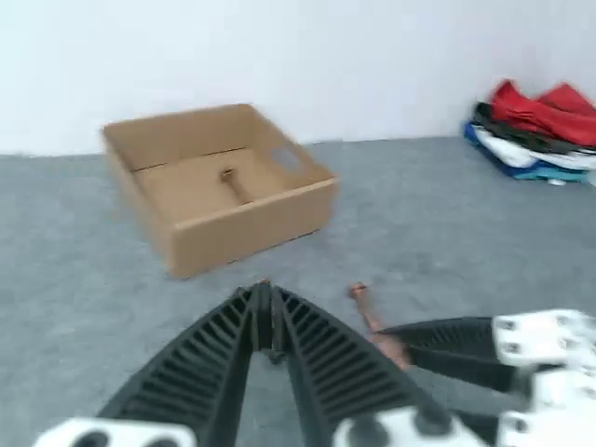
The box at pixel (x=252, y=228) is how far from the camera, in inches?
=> 15.8
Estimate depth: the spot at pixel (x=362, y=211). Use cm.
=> 52.4
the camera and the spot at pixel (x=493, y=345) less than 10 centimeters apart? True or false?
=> False
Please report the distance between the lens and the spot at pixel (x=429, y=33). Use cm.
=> 60.2
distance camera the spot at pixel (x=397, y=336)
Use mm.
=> 198
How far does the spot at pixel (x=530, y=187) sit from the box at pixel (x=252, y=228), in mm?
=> 467
